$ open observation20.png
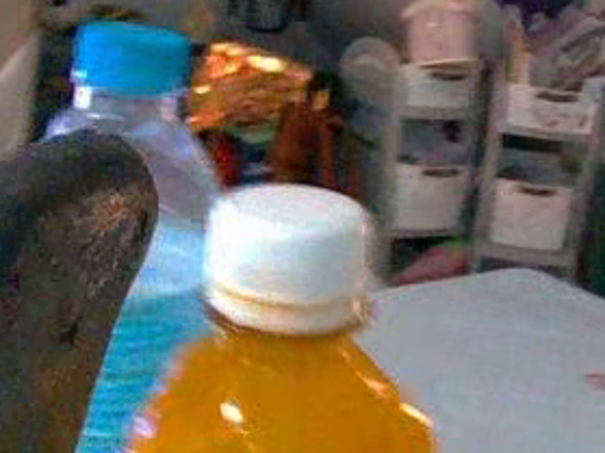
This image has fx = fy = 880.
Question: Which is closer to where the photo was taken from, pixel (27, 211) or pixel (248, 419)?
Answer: pixel (27, 211)

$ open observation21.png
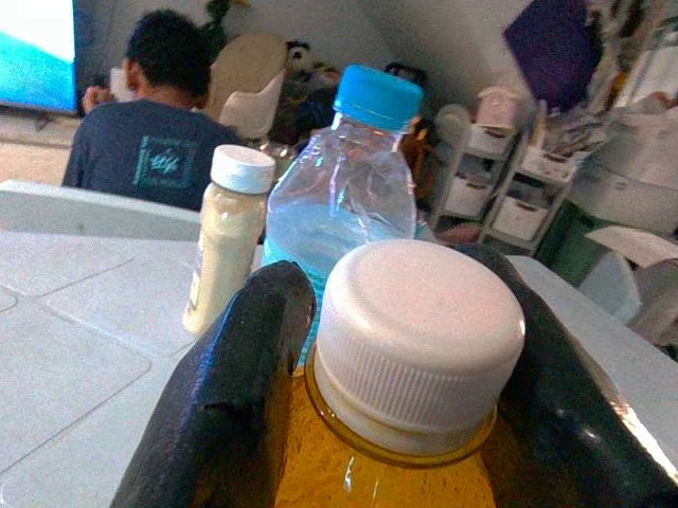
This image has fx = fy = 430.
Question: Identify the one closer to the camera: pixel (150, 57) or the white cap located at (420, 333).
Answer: the white cap located at (420, 333)

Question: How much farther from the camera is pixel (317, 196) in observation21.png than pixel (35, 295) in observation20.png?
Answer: 3.2 inches

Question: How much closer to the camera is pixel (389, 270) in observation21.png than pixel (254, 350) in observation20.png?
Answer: 3.6 inches

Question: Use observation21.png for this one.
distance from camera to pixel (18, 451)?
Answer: 8.5 inches

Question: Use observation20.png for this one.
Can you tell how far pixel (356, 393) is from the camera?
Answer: 6.3 inches

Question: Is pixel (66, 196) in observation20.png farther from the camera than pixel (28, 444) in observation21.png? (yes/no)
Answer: no

